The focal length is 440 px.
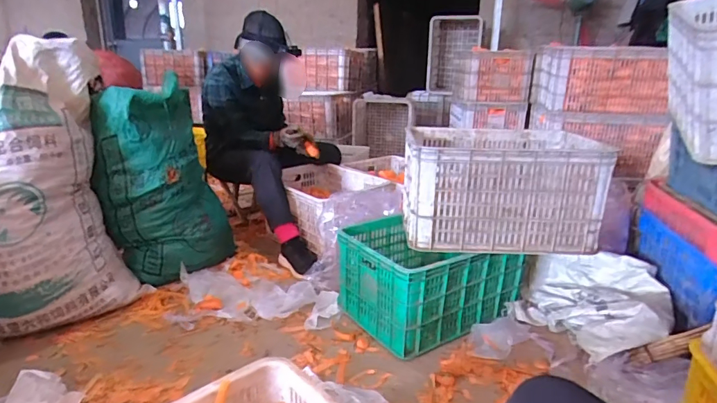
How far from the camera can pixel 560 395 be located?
45.8cm

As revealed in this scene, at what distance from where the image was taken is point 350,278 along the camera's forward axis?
51.33 inches

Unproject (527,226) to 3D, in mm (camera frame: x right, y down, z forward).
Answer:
(436, 64, 1141)

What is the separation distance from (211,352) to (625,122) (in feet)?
5.814

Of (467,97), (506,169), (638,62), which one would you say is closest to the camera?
(506,169)

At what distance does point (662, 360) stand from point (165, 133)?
1.485m

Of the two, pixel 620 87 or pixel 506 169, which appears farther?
pixel 620 87

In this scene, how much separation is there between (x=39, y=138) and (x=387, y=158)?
138.2 centimetres

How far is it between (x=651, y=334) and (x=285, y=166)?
1421 millimetres

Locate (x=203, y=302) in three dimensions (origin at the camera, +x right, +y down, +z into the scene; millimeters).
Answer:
(-475, 312, 1356)

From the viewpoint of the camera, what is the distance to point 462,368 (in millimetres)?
1099

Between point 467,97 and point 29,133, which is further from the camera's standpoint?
point 467,97

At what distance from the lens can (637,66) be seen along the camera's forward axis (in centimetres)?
176.4

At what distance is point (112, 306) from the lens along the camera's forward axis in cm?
131.4

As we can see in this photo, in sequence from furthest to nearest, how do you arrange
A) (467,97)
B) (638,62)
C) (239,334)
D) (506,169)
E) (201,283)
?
(467,97) > (638,62) > (201,283) > (239,334) > (506,169)

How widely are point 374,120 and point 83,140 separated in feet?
5.905

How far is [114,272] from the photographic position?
135.9cm

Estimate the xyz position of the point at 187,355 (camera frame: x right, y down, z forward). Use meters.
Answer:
(-0.444, 0.401, 1.148)

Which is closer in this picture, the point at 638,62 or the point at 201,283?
the point at 201,283

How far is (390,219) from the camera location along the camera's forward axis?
55.31 inches

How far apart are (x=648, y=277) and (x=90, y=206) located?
64.67 inches

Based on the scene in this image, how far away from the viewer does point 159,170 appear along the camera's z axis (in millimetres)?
1375

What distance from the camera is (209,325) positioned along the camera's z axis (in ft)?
4.135
